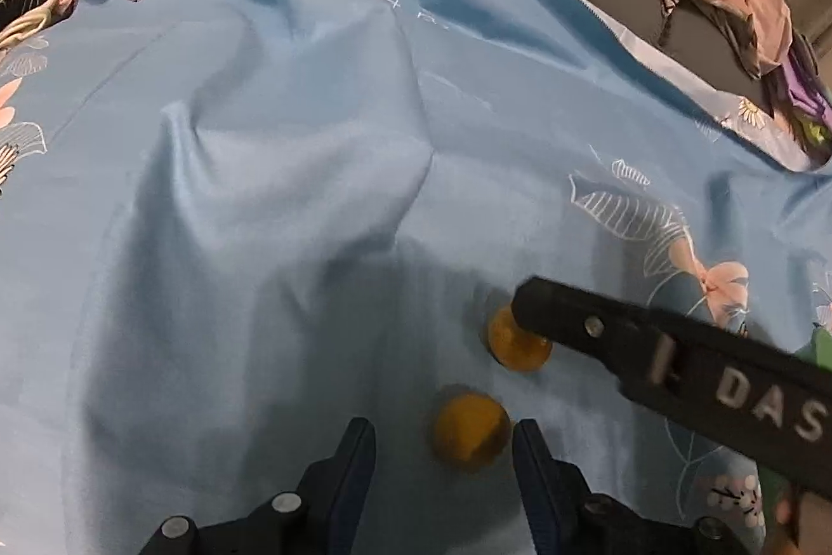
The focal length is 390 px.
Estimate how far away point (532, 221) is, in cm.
18.0
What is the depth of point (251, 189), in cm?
12.8
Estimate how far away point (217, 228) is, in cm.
12.5
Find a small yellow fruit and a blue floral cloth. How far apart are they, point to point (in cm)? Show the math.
Small yellow fruit: at (514, 347), depth ≈ 14.9 cm
Blue floral cloth: at (246, 207), depth ≈ 12.9 cm
Offset in the image plane ≈ 11.6 cm
Depth offset = 14.9 − 12.9 = 2.0 cm
Total distance = √(offset in the image plane² + depth offset²) = √(11.6² + 2.0²) = 11.8 cm
